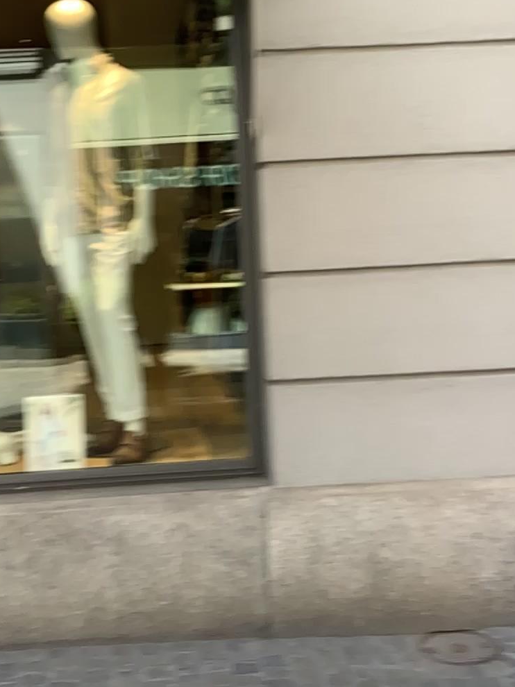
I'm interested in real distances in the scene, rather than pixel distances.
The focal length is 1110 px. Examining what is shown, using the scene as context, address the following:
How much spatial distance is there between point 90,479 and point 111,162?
129 centimetres

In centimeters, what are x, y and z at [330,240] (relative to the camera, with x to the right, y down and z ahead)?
(27, -38, 407)

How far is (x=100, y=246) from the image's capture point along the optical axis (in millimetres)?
4481

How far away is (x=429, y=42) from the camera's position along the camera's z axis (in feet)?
13.2

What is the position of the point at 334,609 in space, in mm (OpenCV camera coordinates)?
(289, 989, 4210)

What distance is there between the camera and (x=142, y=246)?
4.42 meters

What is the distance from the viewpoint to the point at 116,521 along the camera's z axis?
4.13 m

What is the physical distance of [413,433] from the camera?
418 centimetres

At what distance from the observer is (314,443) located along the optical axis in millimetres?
4170

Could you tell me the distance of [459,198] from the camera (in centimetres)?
409

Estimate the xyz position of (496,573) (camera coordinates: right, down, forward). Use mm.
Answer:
(894, 858, 4220)

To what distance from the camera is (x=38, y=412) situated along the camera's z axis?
449cm

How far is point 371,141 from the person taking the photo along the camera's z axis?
13.3 feet

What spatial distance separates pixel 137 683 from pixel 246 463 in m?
0.88
